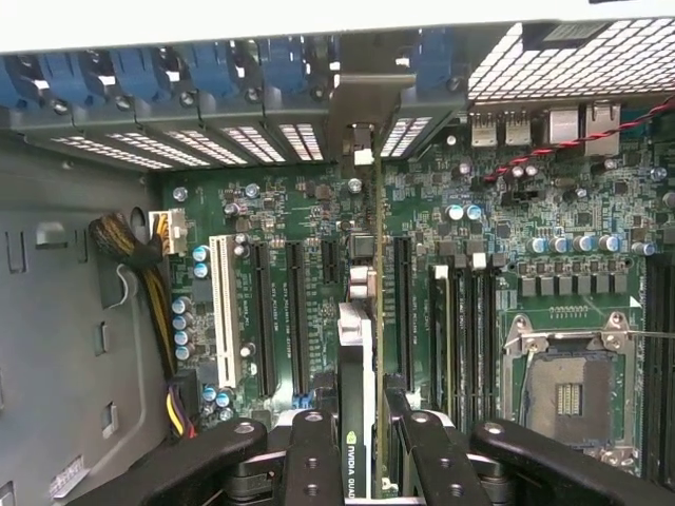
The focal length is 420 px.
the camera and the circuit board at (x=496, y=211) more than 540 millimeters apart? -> No
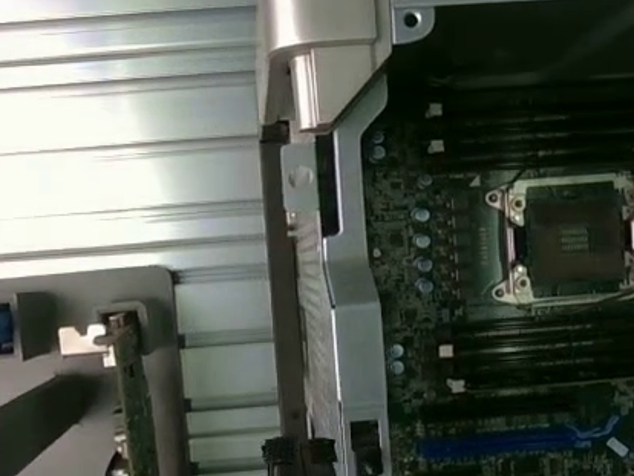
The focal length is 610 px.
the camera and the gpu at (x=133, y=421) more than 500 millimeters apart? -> No
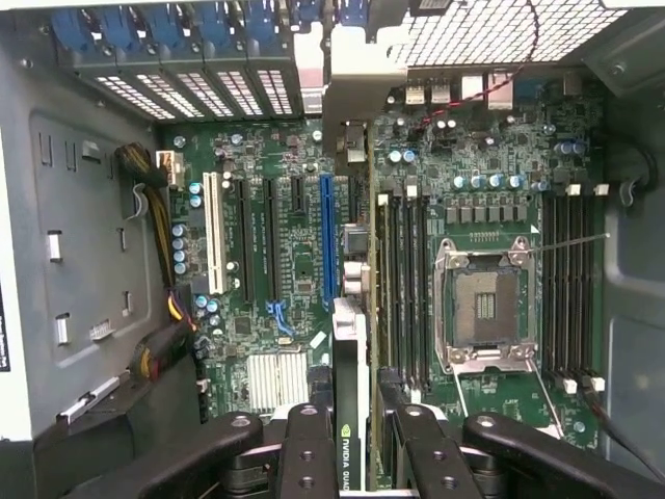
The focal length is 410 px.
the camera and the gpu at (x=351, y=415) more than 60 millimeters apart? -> Yes
